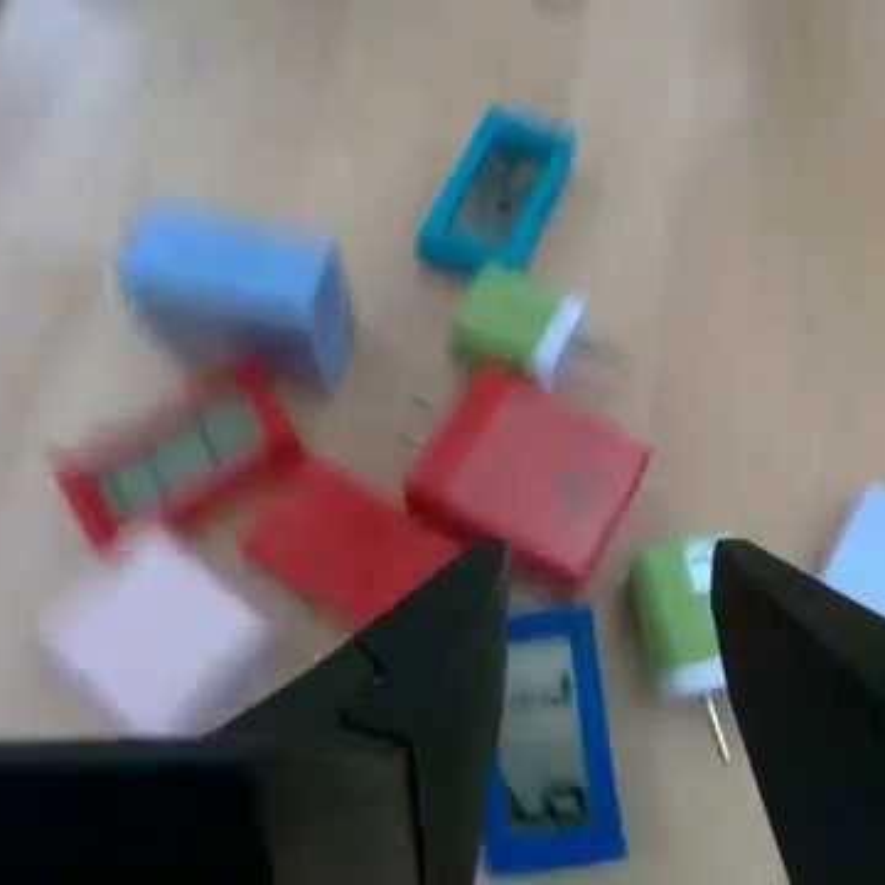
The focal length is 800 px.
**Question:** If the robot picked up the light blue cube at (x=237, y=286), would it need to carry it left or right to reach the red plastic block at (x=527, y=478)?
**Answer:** right

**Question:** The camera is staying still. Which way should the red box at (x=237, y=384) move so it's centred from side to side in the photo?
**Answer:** right

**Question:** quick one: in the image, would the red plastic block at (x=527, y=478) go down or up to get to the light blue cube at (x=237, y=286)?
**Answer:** up

